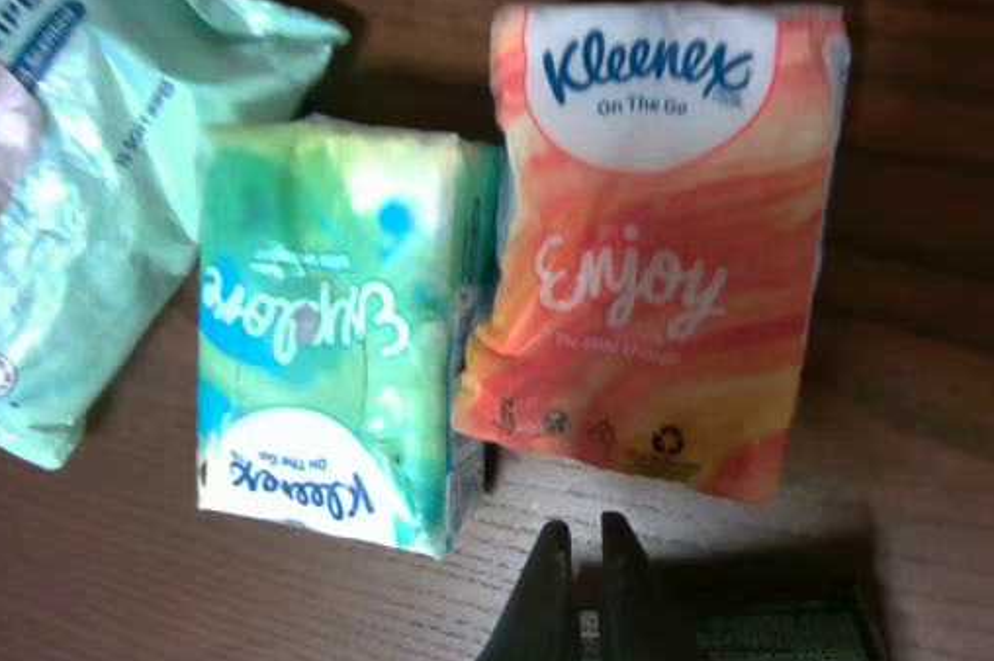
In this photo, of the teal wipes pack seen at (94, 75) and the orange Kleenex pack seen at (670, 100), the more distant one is the teal wipes pack.
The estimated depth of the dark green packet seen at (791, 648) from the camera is 10.8 cm.
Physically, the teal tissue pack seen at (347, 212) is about 7.2 cm in length.
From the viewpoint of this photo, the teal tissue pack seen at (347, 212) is 10.7 cm away.
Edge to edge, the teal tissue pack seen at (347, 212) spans 4.9 cm.
